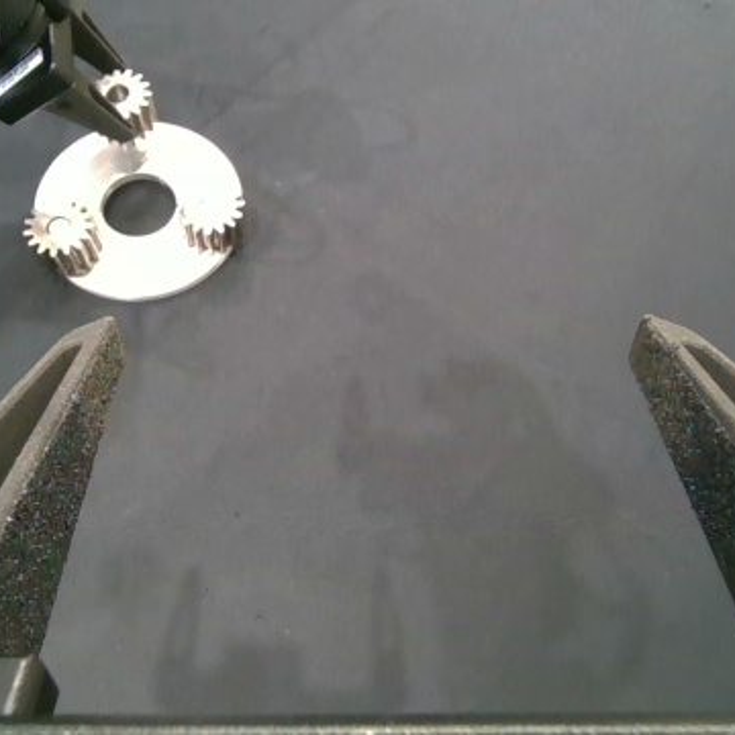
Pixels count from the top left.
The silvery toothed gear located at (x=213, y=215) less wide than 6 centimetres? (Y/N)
Y
